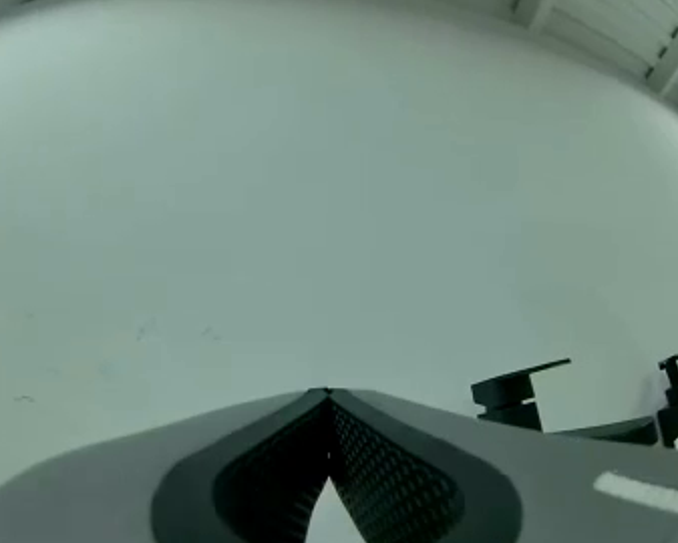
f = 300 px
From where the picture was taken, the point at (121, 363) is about 25 cm away.
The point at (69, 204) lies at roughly 32 cm from the camera.
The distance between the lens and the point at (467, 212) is 43 cm.
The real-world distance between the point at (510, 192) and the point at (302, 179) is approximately 35 cm.
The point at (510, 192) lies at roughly 47 cm from the camera.
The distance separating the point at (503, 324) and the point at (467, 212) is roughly 17 cm.
